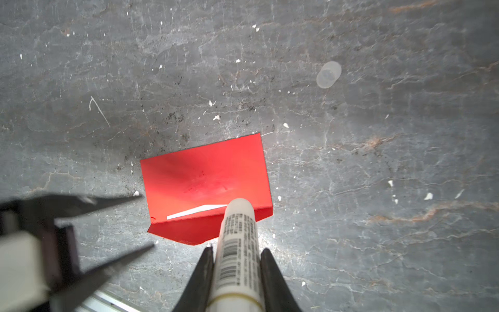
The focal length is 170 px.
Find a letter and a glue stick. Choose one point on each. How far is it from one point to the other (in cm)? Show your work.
Letter: at (194, 210), depth ≈ 29.9 cm
Glue stick: at (237, 270), depth ≈ 7.6 cm
Offset across the image ≈ 8.5 cm
Depth offset = 29.9 − 7.6 = 22.3 cm
Distance = √(offset across the image² + depth offset²) = √(8.5² + 22.3²) = 23.9 cm
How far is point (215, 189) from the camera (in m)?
0.29
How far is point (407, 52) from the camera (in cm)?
23.4
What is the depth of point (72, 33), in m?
0.34
